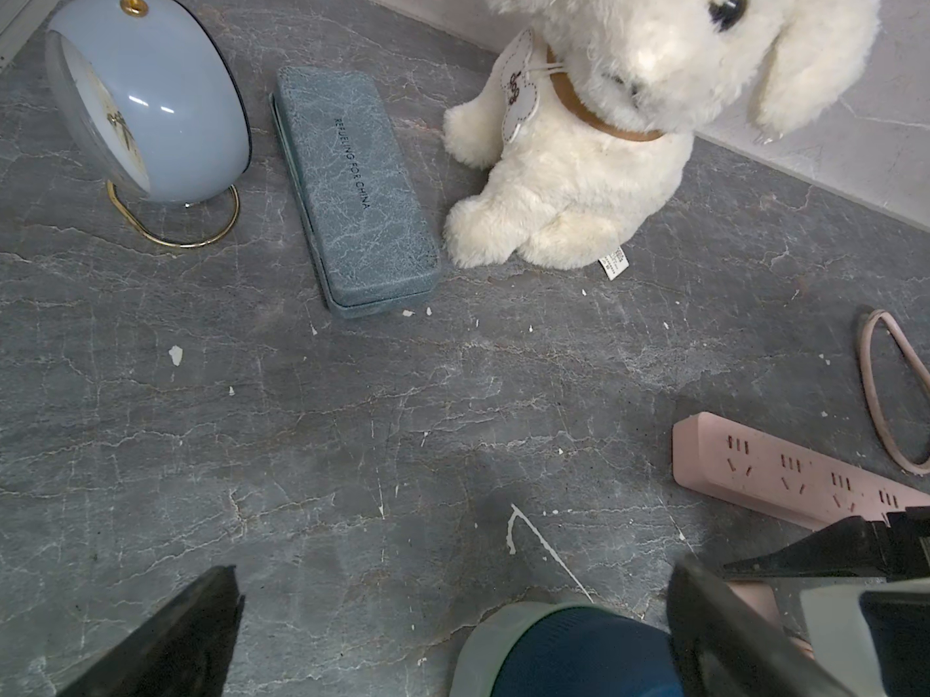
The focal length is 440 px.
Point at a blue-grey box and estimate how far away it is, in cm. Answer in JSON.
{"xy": [372, 245], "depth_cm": 25.2}
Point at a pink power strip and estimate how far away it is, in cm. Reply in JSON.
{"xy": [731, 462], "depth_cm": 27.9}
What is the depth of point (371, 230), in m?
0.256
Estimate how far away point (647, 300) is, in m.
0.347
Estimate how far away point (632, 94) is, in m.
0.183
